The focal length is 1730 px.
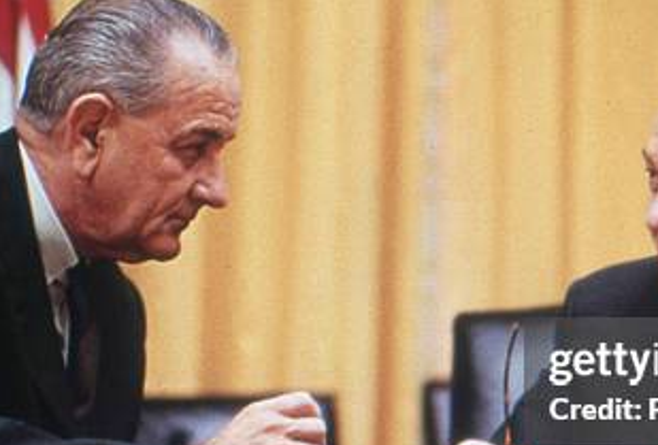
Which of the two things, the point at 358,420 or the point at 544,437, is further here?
the point at 358,420

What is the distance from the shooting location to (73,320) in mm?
2040

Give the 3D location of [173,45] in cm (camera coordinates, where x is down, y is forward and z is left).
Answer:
(-20, 198, 18)

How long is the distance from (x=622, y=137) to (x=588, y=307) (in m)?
1.14

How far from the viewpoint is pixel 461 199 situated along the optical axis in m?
3.21

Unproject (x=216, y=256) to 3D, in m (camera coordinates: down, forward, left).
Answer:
(0.06, 3.02, 0.20)

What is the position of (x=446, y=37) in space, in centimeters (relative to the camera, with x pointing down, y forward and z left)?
(-34, 318, -22)

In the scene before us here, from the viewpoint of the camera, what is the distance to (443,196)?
10.5 ft

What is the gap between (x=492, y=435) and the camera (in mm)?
2348

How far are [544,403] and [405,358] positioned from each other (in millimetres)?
1137

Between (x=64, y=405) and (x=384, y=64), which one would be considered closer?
(x=64, y=405)

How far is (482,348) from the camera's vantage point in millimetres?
2589

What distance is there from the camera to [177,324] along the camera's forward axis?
2.99 metres

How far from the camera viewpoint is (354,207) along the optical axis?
3.12 meters

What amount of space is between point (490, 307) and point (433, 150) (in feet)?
1.02

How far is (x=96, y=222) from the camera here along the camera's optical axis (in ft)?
6.61

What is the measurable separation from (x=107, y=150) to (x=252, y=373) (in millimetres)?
1133

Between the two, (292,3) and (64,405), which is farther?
(292,3)

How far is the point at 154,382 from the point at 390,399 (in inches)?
17.4

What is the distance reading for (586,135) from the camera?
320 cm

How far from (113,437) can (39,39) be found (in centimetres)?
86
